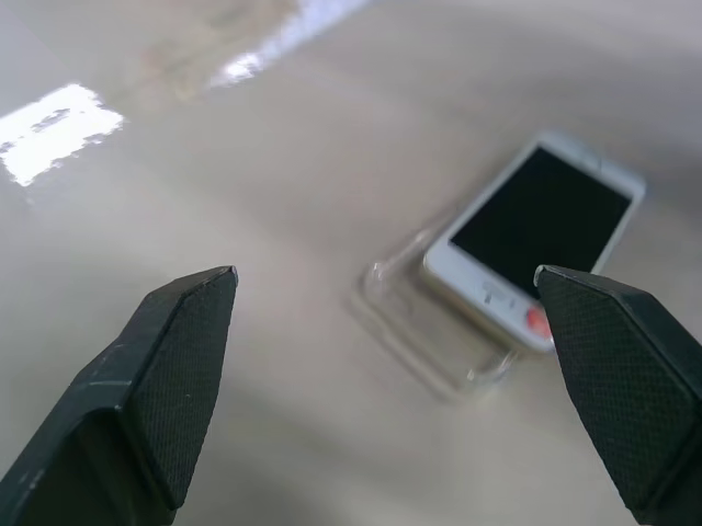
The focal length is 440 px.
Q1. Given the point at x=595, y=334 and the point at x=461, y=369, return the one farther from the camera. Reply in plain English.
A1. The point at x=461, y=369 is farther.

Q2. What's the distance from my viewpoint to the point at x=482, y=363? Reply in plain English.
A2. Its depth is about 15.1 cm.

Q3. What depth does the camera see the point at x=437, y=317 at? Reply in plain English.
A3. The camera is 16.0 cm from the point at x=437, y=317.

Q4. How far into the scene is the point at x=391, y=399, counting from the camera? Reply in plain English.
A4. Roughly 13.7 cm from the viewpoint.

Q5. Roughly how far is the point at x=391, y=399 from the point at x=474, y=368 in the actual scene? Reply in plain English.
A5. roughly 3.3 cm

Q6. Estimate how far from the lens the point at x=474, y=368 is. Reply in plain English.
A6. Roughly 14.9 cm from the viewpoint.

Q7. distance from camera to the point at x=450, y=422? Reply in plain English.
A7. 13.5 cm.

